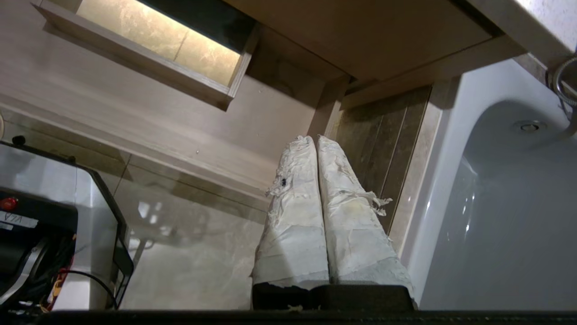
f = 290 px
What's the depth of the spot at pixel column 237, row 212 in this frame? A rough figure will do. 41 in.
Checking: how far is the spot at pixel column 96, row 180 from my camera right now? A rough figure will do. 27 in.
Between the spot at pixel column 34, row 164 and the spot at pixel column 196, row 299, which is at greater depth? The spot at pixel column 196, row 299.
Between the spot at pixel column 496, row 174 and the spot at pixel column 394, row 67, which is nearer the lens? The spot at pixel column 394, row 67.
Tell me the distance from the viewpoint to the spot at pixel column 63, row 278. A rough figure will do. 26 in.
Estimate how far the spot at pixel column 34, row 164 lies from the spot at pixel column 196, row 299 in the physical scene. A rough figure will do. 25 in.
